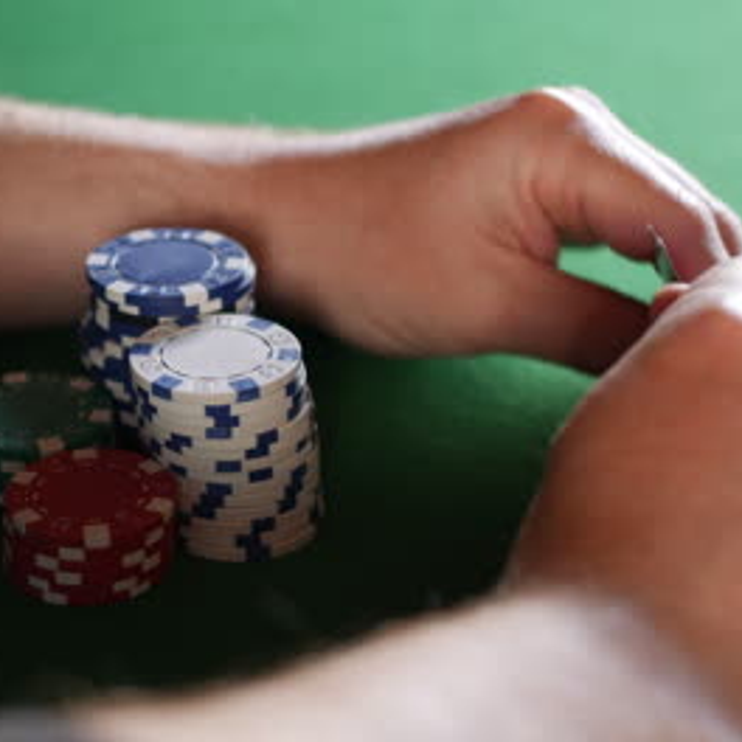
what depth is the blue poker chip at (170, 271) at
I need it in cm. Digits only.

57.6

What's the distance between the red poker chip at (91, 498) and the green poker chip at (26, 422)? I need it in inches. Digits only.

1.2

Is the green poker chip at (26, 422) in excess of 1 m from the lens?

no

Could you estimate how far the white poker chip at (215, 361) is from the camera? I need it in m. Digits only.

0.551

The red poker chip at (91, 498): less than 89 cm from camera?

yes

